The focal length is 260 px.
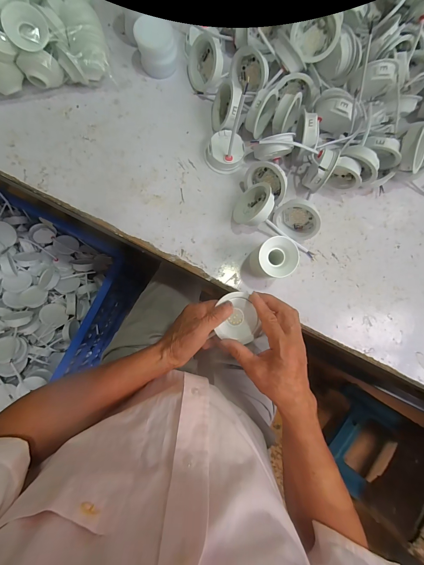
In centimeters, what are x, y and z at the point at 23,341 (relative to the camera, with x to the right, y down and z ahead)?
(-50.6, 15.9, 69.5)

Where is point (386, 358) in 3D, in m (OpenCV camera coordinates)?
(0.290, 0.127, 0.430)

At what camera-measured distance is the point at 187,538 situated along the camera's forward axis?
0.177m

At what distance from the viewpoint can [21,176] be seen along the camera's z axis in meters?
0.412

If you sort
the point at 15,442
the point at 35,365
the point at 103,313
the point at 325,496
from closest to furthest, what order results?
the point at 15,442 → the point at 325,496 → the point at 35,365 → the point at 103,313

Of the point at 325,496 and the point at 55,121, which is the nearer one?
the point at 325,496

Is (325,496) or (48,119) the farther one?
(48,119)

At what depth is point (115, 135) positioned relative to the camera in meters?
0.437

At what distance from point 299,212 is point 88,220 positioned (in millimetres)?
338

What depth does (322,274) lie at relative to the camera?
17.29 inches

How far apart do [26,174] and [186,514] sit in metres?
0.496

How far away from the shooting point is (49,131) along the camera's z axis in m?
0.426

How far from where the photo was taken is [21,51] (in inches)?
15.00

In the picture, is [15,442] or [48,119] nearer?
[15,442]

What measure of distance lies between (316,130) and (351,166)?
0.255ft

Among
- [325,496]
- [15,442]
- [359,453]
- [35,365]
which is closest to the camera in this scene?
[15,442]

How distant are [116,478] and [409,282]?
515 millimetres

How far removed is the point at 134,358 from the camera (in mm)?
316

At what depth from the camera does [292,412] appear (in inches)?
12.25

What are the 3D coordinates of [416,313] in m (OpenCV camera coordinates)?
(0.353, 0.053, 0.446)

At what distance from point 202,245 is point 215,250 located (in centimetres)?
2.3

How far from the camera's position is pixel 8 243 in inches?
29.32

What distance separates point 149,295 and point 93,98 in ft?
1.181
